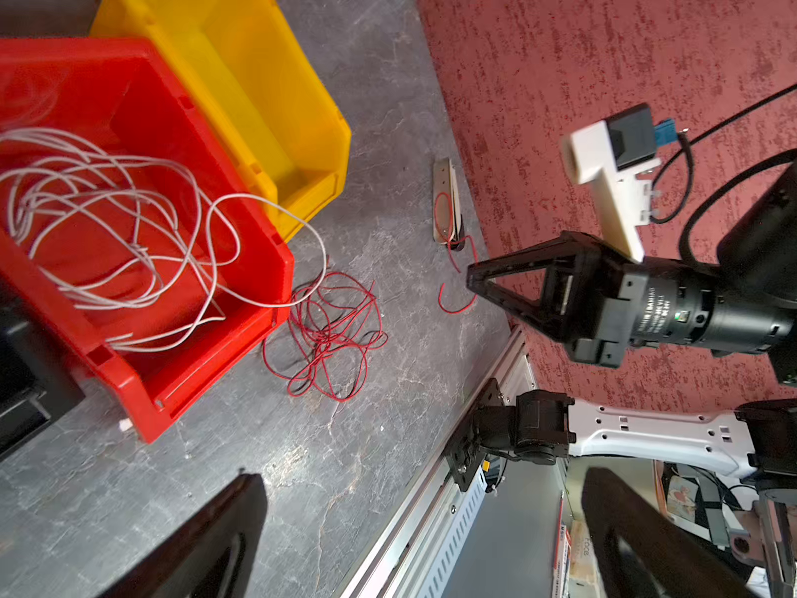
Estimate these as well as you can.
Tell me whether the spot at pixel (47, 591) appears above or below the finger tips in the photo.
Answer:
below
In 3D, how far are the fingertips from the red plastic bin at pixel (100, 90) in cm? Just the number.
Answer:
26.5
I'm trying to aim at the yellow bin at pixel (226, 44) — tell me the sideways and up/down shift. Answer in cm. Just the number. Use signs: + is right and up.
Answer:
[-17.4, +14.0]
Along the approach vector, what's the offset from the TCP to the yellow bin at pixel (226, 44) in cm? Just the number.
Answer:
29.6
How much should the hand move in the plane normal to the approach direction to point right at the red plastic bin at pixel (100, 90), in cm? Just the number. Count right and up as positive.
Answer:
[-18.6, +10.0]
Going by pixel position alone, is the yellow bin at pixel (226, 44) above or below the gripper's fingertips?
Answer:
above
